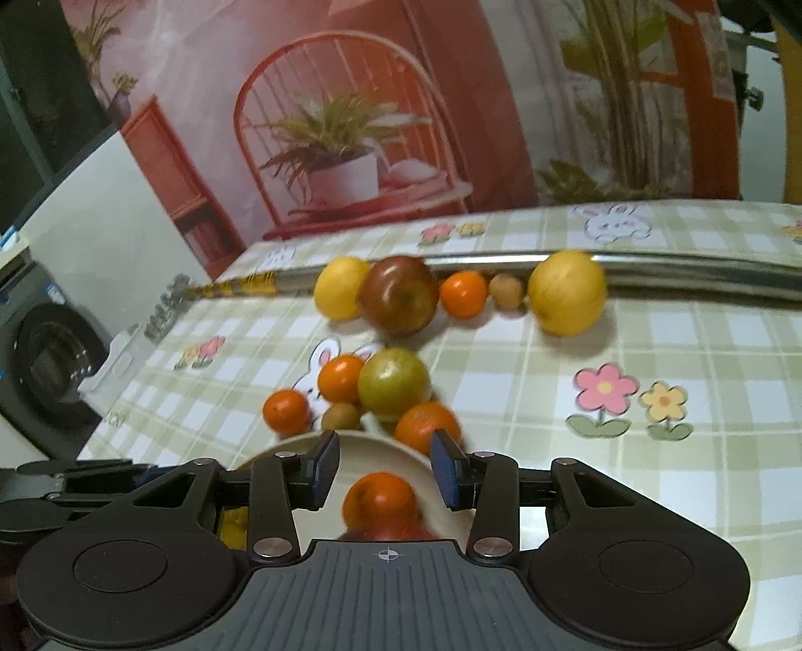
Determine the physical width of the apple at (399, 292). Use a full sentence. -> From the image, the width of the apple at (399, 292) is estimated at 0.061 metres.
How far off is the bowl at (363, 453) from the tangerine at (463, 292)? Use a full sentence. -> The vector from the tangerine at (463, 292) to the bowl at (363, 453) has a length of 0.141 metres.
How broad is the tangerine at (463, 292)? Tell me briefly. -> The estimated width of the tangerine at (463, 292) is 0.037 metres.
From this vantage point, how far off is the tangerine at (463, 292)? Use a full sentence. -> Measured from the camera, the tangerine at (463, 292) is 0.276 metres away.
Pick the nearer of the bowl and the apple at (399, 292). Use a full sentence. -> Of the apple at (399, 292) and the bowl, the one nearer the lens is the bowl.
